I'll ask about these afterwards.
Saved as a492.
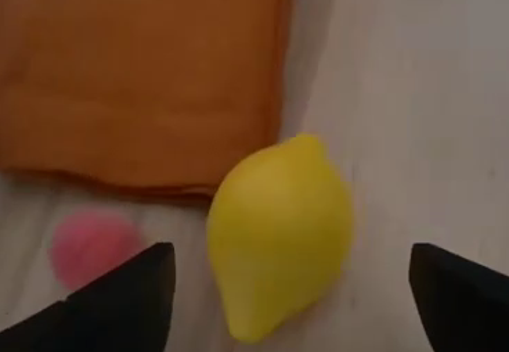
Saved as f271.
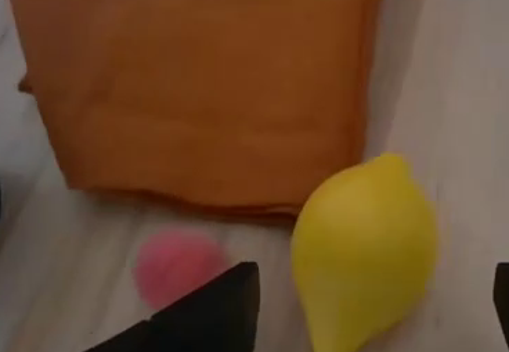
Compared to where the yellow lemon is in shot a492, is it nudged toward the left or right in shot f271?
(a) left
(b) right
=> (b) right
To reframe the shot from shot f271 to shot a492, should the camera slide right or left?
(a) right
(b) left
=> (a) right
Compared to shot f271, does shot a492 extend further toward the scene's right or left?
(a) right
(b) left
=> (a) right
